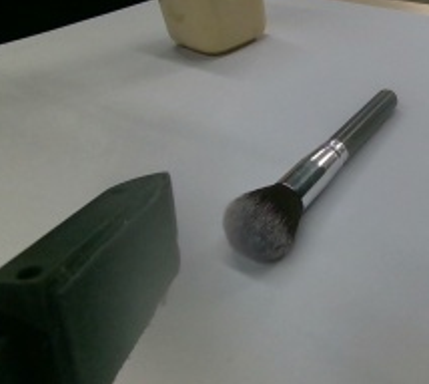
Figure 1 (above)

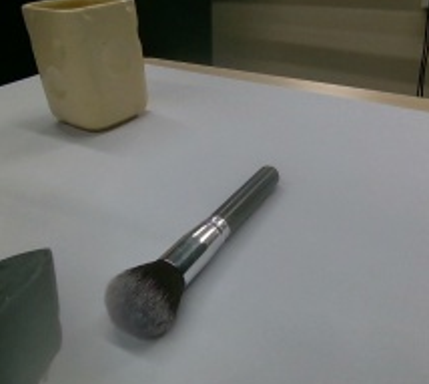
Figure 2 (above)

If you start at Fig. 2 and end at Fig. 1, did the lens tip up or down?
down
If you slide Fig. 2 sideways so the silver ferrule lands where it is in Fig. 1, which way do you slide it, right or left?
right
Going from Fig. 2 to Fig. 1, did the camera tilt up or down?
down
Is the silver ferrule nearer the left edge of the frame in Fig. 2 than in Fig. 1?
yes
